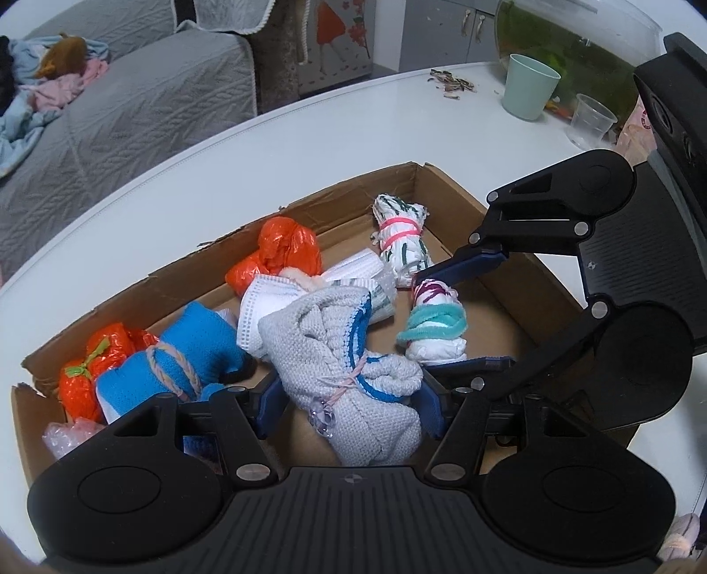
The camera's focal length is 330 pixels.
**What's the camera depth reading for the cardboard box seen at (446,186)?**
19.7 cm

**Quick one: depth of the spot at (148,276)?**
15.5 cm

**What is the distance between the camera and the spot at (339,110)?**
33.2 cm

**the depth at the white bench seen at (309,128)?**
30.9 cm

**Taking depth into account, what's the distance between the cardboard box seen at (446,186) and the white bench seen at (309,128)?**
18.5 cm

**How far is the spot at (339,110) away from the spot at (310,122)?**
4.3 cm

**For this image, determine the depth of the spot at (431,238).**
22.6 cm

